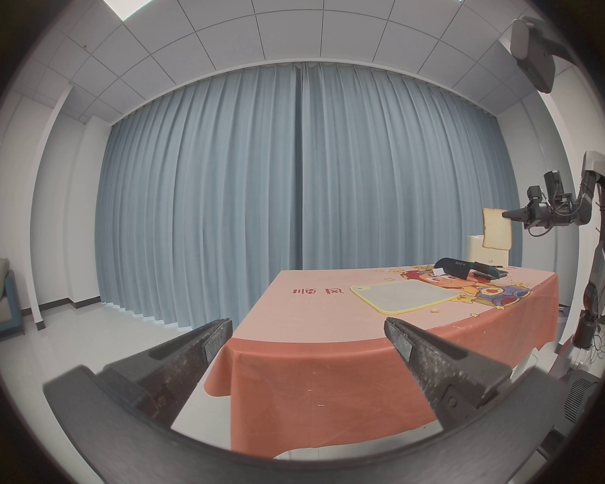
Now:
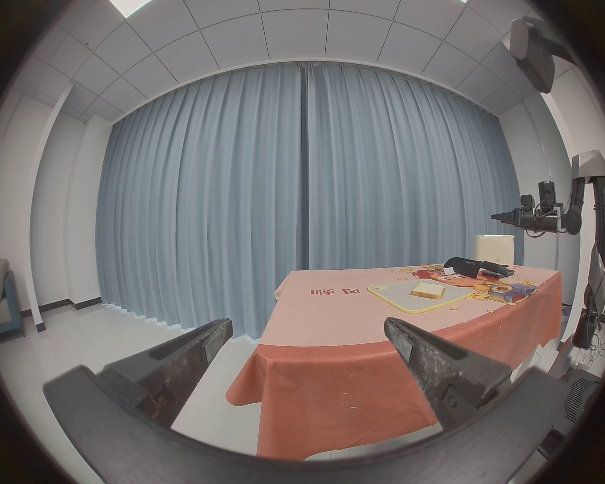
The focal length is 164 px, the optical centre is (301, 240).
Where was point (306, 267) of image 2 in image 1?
[299, 266]
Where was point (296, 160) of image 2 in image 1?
[289, 160]
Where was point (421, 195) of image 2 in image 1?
[415, 195]
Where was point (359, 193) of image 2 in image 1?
[352, 194]
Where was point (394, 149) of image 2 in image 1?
[388, 149]
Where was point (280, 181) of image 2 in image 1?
[274, 182]
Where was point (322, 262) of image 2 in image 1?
[316, 262]
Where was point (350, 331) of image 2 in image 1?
[320, 330]
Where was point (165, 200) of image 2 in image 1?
[162, 200]
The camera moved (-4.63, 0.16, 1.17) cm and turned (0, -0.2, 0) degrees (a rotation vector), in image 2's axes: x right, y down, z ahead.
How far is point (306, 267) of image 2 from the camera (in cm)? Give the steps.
Match in image 1: (299, 266)
Lens distortion: small
With the camera's turn undone = (299, 266) rotated by (0, 0.2, 0) degrees = (300, 266)
Disparity in x = 300 - 306 = -6 px, too small to triangulate
Depth by eye: about 126.4 cm
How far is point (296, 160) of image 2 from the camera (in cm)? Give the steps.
Match in image 1: (289, 160)
Lens distortion: too large to triangulate
Depth by eye: about 123.6 cm
